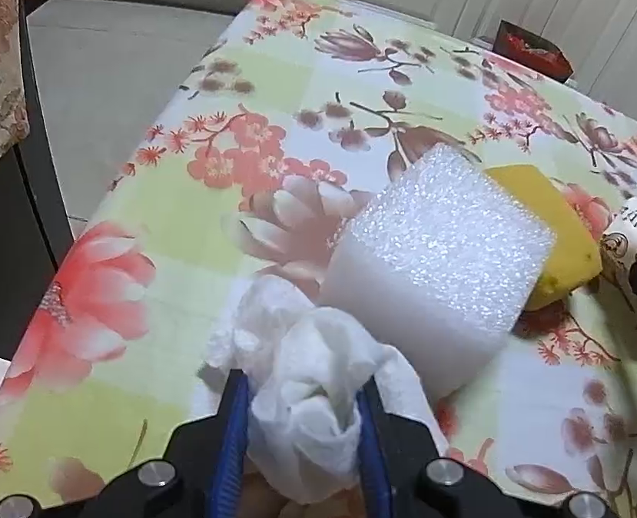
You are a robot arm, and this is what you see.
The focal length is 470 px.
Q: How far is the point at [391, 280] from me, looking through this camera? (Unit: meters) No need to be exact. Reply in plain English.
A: The camera sees the point at [391, 280] at a depth of 0.14 m.
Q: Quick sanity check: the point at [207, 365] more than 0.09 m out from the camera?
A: Yes
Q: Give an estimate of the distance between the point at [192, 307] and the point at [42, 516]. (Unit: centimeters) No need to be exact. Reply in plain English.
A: Straight-line distance, the point at [192, 307] to the point at [42, 516]: 11 cm.
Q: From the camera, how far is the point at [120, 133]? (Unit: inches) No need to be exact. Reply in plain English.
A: From the lens, the point at [120, 133] is about 42 in away.
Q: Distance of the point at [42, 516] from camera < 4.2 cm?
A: No
